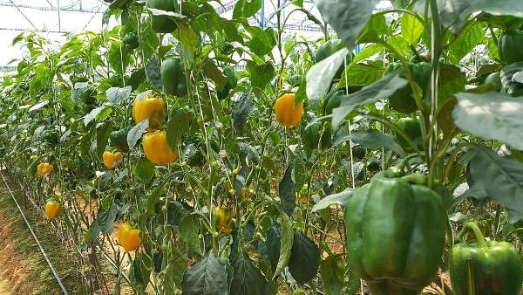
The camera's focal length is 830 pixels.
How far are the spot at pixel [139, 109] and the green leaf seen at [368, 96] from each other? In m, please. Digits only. 1.04
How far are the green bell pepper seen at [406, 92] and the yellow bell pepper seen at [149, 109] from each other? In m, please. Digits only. 0.93
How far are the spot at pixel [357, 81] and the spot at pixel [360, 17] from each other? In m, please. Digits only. 0.44
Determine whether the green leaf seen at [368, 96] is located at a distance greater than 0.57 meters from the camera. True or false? True
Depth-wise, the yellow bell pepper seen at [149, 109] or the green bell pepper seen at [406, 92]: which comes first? green bell pepper
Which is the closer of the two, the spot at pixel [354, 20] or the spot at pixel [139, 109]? spot at pixel [354, 20]
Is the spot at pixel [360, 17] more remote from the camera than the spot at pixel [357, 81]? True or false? False
